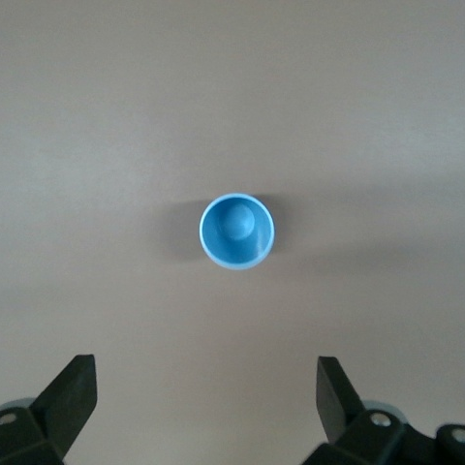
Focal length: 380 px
<question>Advance the TCP 0.2 metres along its approach direction: would it remain short of the blue cup seen at <236, 228>?</question>
<answer>yep</answer>
<question>Check: the blue cup seen at <236, 228> lies to the left of the end effector?</question>
<answer>nope</answer>
<question>If I want the jaws centered on the blue cup seen at <236, 228> vertically in the wrist view, how far up or down do I go?</question>
<answer>I'd say 0.045 metres up.</answer>
